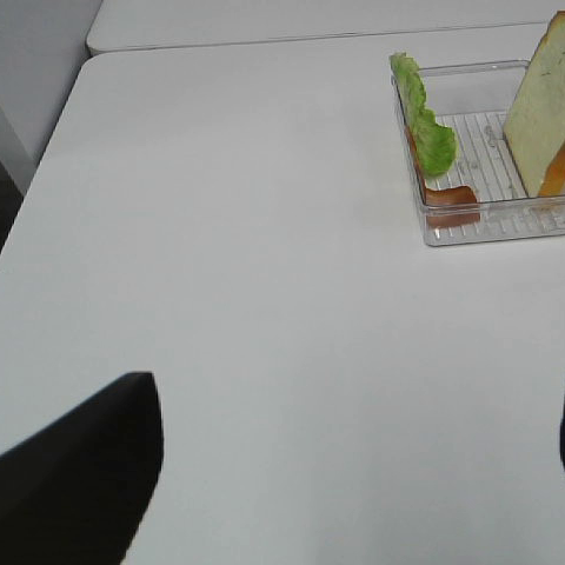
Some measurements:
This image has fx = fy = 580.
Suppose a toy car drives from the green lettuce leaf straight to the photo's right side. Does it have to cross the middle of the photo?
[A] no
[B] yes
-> A
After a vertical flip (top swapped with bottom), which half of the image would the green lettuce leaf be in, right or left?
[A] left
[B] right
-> B
